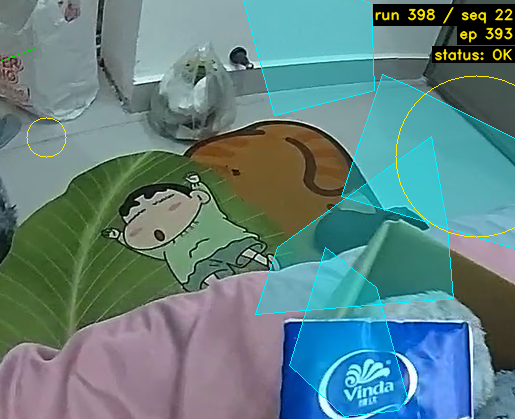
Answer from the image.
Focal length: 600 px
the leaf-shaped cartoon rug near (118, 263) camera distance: 1.02 metres
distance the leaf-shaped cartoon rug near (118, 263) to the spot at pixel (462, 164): 0.90 metres
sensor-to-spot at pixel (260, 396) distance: 0.35 metres
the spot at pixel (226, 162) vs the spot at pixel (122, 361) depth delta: 0.91 metres
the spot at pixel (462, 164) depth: 1.46 metres
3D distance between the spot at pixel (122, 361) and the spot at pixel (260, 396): 0.09 metres
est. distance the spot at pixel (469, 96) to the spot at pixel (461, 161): 0.27 metres
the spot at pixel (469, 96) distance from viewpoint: 1.63 metres
